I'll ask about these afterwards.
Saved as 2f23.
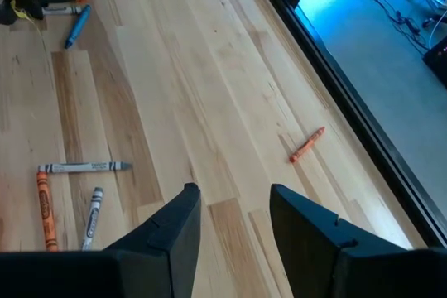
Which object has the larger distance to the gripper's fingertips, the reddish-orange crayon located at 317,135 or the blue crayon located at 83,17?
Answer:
The blue crayon
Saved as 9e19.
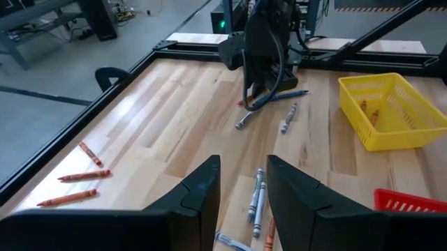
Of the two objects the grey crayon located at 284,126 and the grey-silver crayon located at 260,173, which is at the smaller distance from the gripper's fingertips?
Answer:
The grey-silver crayon
